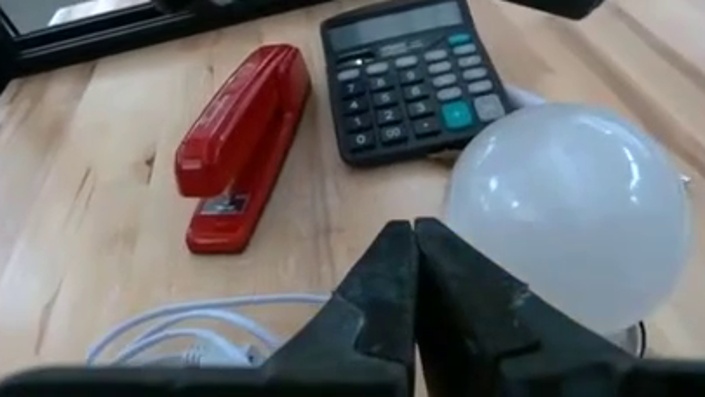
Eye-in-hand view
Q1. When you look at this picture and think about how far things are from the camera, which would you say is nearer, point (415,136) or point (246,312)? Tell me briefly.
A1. Point (246,312) is closer.

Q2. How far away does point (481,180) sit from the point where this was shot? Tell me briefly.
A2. Close to 134 mm.

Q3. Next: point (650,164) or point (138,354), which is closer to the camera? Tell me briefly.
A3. Point (650,164) is in front.

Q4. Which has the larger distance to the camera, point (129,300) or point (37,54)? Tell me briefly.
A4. Point (37,54) is farther.

